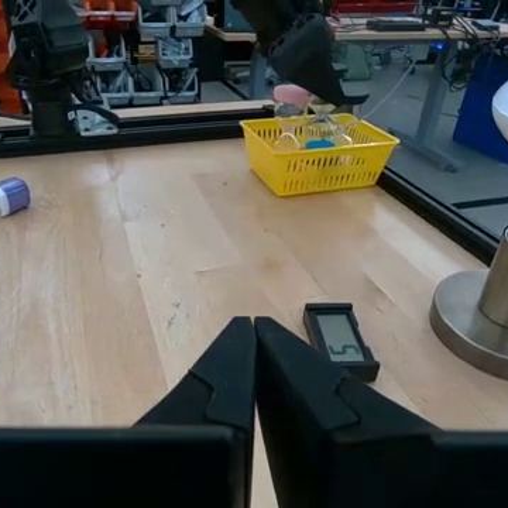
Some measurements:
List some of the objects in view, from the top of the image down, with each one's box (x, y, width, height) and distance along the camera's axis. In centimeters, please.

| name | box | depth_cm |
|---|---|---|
| yellow plastic basket | [241, 114, 158, 82] | 50.9 |
| black digital timer | [303, 303, 77, 79] | 31.4 |

